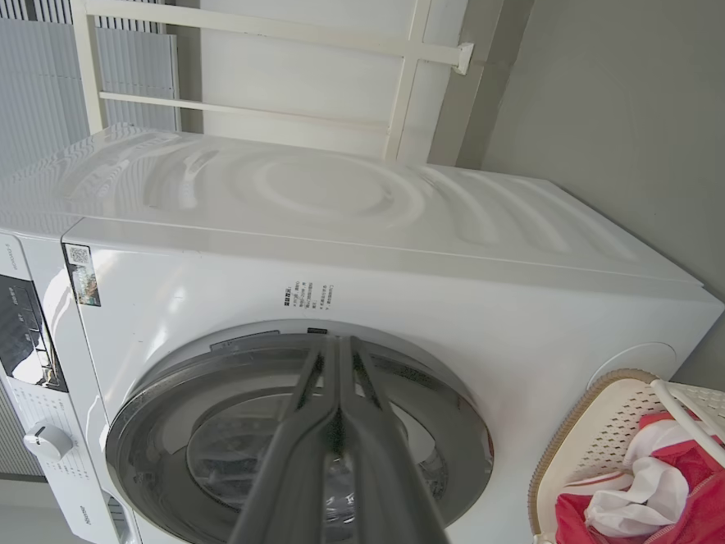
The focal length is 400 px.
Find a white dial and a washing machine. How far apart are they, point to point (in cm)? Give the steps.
White dial: at (47, 441), depth ≈ 53.4 cm
Washing machine: at (171, 255), depth ≈ 39.0 cm
Difference in the image plane ≈ 33.4 cm
Depth difference = 53.4 - 39.0 = 14.4 cm
Distance = √(difference in the image plane² + depth difference²) = √(33.4² + 14.4²) = 36.4 cm
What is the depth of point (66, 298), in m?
0.422
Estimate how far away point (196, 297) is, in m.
0.414
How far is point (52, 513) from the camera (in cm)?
185.0
